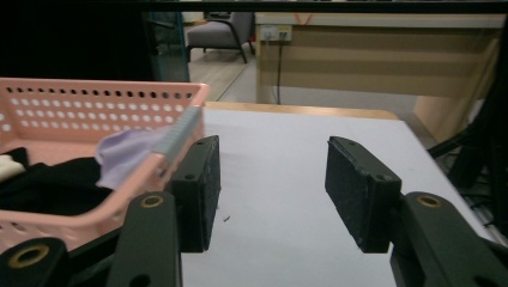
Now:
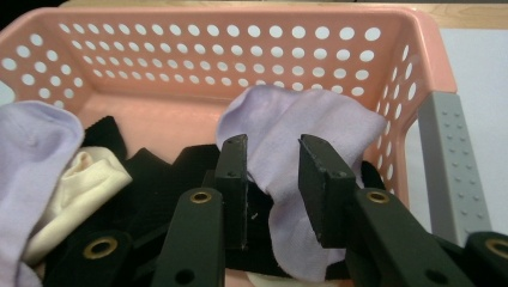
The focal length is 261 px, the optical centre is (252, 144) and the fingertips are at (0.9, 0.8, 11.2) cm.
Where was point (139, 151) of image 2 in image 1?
[38, 163]
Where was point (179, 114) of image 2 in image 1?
[71, 148]
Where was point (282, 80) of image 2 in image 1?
[139, 125]
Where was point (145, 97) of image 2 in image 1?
[51, 140]
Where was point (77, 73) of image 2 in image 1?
[7, 121]
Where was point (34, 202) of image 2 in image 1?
out of view
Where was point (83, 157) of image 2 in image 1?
out of view
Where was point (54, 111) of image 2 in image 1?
out of view
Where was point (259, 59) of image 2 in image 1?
[123, 111]
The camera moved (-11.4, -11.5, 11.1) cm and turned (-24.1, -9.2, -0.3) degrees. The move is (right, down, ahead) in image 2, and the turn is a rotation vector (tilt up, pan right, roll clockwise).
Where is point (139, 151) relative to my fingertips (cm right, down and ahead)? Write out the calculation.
In image 1: (38, 163)
Lens distortion: small
With the camera's turn undone = (38, 163) rotated by (24.1, 9.2, 0.3) degrees = (91, 52)
Parallax in y = 52 − 151 = -99 px
Pixels from centre = 52 − 144 = -92 px
Depth = (focal length × move down − pixels from centre × move ahead) / parallax = (261 × (-11.5) − (-92) × 11.1) / (-99) = (-3001.5 − (-1021.2)) / (-99) = -1980.3 / (-99) = 20.0 cm
Right of the camera = (x − centre x) × depth / focal length = (139 − 252) × 20.0 / 261 = -8.7 cm
Down from the camera = (y − centre y) × depth / focal length = (151 − 144) × 20.0 / 261 = 0.5 cm
From the fingertips = (right, down, depth) − fingertips = (-8.7, 0.5, 20.0) − (0.9, 0.8, 11.2) = (-9.6, -0.3, 8.8) cm
Is that point where the fingertips would close? no
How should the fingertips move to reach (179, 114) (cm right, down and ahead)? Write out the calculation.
In image 1: (71, 148)
Lens distortion: small
With the camera's turn undone = (71, 148) rotated by (24.1, 9.2, 0.3) degrees = (116, 36)
Parallax in y = 36 − 114 = -78 px
Pixels from centre = 36 − 144 = -108 px
Depth = (focal length × move down − pixels from centre × move ahead) / parallax = (261 × (-11.5) − (-108) × 11.1) / (-78) = (-3001.5 − (-1198.8)) / (-78) = -1802.7 / (-78) = 23.1 cm
Right of the camera = (x − centre x) × depth / focal length = (179 − 252) × 23.1 / 261 = -6.5 cm
Down from the camera = (y − centre y) × depth / focal length = (114 − 144) × 23.1 / 261 = -2.7 cm
From the fingertips = (right, down, depth) − fingertips = (-6.5, -2.7, 23.1) − (0.9, 0.8, 11.2) = (-7.4, -3.5, 11.9) cm
Is that point where the fingertips would close? no
